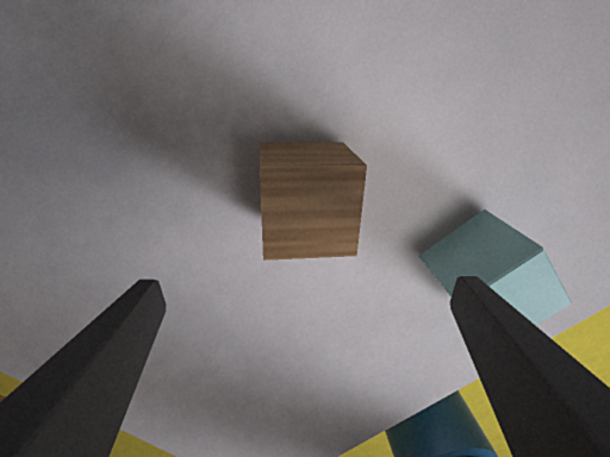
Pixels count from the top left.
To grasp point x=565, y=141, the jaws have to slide right.
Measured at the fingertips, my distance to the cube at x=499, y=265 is 4 inches.
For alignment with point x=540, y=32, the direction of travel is right.
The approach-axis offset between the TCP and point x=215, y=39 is 3 inches.
